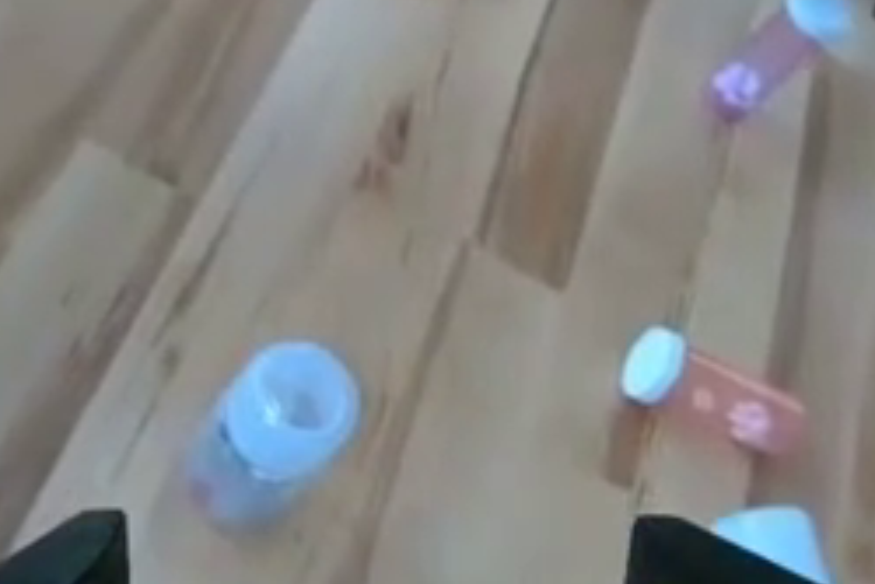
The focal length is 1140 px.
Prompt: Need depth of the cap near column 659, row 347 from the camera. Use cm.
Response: Approximately 40.1 centimeters.

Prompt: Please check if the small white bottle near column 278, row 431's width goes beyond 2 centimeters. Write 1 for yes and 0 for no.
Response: 1

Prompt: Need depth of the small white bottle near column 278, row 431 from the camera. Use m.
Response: About 0.288 meters from the camera.

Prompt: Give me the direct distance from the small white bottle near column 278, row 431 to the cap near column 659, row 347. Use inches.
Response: Estimated: 6.9 inches.

